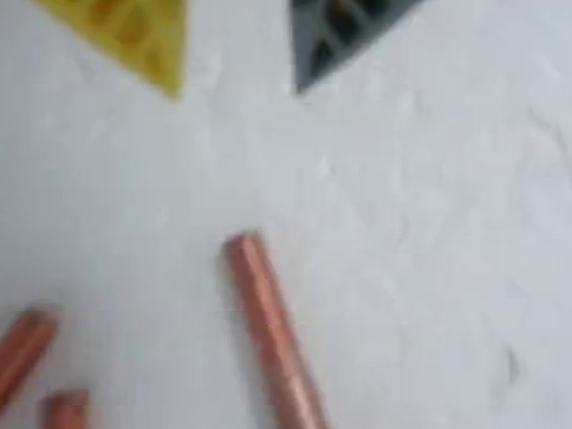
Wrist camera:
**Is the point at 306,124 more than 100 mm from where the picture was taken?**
yes

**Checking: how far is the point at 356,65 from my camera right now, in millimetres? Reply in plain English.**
From the lens, the point at 356,65 is about 229 mm away.

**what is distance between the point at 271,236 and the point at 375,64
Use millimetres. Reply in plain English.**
In the real scene, the point at 271,236 and the point at 375,64 are separated by 86 mm, point to point.

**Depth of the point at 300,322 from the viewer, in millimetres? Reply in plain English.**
Measured from the camera, the point at 300,322 is 226 mm away.

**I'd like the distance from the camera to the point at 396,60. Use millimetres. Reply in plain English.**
The point at 396,60 sits 230 mm from the camera.

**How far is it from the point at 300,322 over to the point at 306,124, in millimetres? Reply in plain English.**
Measured point to point, the point at 300,322 and the point at 306,124 are 83 mm apart.

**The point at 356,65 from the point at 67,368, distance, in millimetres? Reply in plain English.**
From the point at 356,65 to the point at 67,368 it is 174 mm.

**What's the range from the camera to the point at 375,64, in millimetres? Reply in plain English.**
The depth of the point at 375,64 is 230 mm.

